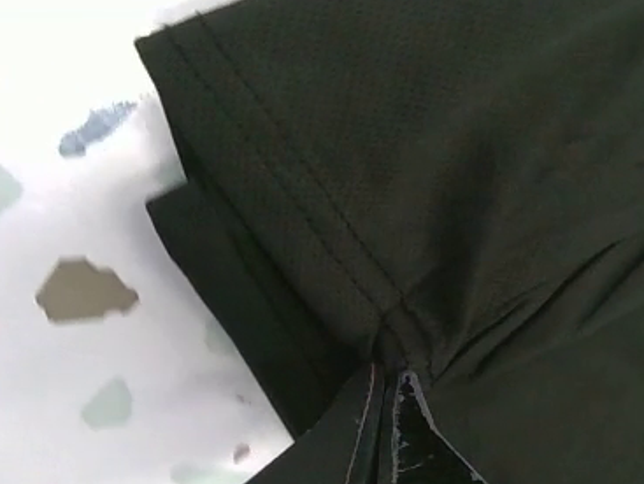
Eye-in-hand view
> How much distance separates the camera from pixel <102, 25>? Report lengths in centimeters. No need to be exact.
around 14 cm
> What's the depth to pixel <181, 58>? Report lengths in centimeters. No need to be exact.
around 14 cm
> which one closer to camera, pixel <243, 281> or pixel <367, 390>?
pixel <367, 390>
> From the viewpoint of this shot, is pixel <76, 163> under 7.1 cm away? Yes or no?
no
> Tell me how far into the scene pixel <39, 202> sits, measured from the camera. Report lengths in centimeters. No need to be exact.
around 15 cm
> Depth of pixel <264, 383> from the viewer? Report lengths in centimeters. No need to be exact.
around 16 cm
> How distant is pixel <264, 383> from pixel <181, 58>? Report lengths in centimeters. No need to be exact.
around 7 cm
